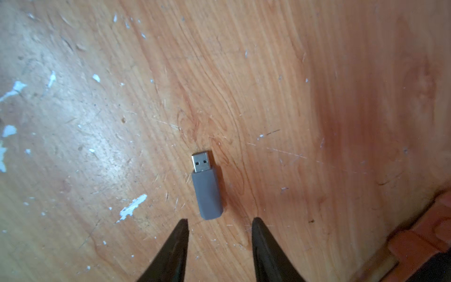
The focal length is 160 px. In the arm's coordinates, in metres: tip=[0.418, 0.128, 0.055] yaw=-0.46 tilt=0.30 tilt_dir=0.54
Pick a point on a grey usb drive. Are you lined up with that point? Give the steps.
Grey usb drive: pixel (207, 190)
Where the gripper would land: (215, 196)
Offset right in the picture: about -0.007 m
Offset up in the picture: about 0.004 m
Picture right, in the arm's axes = (cos(yaw), sin(yaw)) = (cos(-0.46), sin(-0.46)) = (0.896, -0.444)
Picture up, in the arm's axes = (-sin(yaw), cos(yaw)) = (0.444, 0.896)
Move = offset right * picture right + offset up * picture up = -0.007 * (0.896, -0.444) + 0.004 * (0.444, 0.896) = (-0.004, 0.007) m
Goal = tip + move = (0.418, 0.128) + (-0.004, 0.007) = (0.414, 0.135) m
Distance to move = sqrt((-0.004)^2 + 0.007^2) = 0.008 m
Lined up (within 0.02 m)? 0.008 < 0.02, so yes
